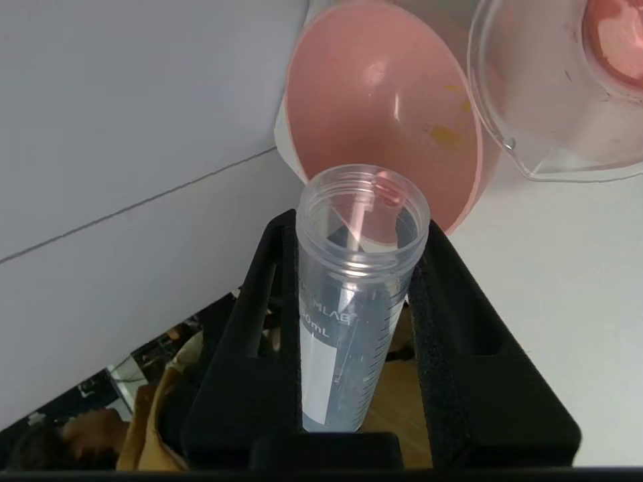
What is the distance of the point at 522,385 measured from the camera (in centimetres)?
7.1

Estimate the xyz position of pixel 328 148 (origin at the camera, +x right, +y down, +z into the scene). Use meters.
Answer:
(0.005, -0.070, 0.325)

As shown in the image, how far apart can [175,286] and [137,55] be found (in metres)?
0.40

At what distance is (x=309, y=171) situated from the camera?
32.0cm

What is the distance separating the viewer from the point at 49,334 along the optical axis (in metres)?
0.48

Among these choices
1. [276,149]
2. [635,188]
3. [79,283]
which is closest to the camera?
[635,188]

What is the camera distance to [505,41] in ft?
0.56

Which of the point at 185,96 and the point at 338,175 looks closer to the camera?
the point at 338,175

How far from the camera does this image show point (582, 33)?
21.4cm

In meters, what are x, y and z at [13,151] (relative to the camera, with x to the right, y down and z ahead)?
(-0.199, -0.058, 0.273)

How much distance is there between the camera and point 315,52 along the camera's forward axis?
27.6cm

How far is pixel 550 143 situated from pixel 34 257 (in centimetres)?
39.0

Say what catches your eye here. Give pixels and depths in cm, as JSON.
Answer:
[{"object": "pink bowl", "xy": [374, 100], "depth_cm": 31.3}]

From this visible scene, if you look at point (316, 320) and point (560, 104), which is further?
point (560, 104)

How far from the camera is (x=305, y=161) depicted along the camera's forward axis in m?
0.32

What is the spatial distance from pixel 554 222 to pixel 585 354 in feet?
0.34

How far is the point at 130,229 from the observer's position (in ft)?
1.40

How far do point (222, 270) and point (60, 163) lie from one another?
410mm
